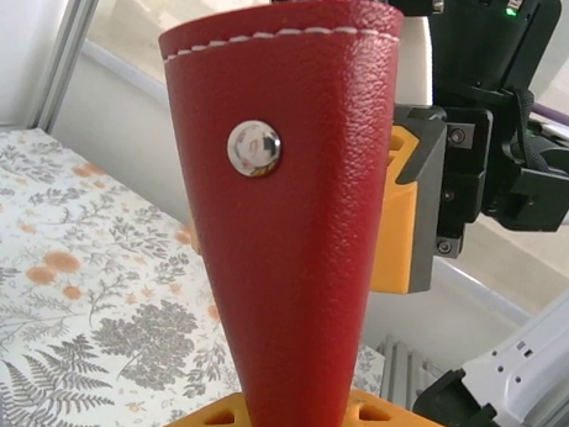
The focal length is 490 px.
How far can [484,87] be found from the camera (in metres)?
0.240

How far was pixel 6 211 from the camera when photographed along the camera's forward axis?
1.969 feet

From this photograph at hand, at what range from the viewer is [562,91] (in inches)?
27.69

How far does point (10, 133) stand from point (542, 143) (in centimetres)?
77.4

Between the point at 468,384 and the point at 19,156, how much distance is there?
685mm

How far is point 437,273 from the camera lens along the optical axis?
2.651 feet

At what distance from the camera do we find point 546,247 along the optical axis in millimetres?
762

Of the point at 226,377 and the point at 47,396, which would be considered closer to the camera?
the point at 47,396

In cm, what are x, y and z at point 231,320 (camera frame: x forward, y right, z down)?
(6.1, -0.7, 1.4)

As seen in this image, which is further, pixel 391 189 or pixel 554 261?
pixel 554 261

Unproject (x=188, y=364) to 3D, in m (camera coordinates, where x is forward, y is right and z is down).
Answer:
(0.526, -0.106, 0.166)

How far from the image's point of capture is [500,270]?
78.7 centimetres

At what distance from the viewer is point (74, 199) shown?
27.86 inches

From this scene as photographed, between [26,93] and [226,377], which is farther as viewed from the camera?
[26,93]

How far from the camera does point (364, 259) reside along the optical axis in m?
0.059

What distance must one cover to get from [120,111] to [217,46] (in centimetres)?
90.6
